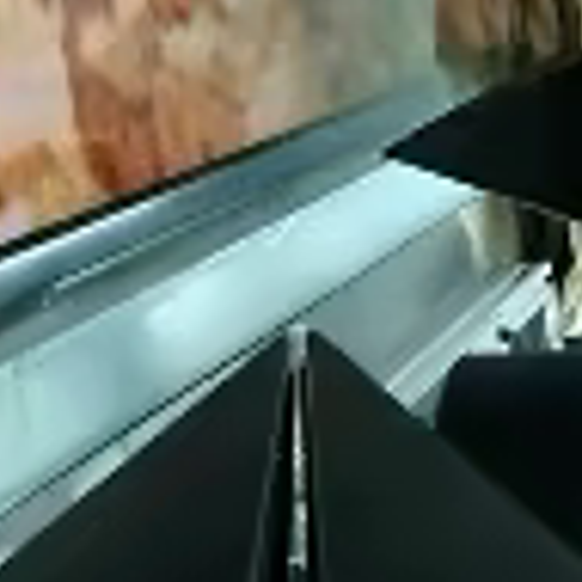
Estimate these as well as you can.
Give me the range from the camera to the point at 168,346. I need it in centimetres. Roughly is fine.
roughly 50 centimetres

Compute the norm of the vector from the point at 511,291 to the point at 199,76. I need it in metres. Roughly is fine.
roughly 0.29 metres

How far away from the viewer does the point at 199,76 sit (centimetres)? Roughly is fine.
roughly 55 centimetres

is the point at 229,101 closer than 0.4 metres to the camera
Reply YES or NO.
NO

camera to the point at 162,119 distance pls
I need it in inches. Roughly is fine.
roughly 21 inches

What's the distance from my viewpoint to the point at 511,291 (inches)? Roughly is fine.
roughly 31 inches

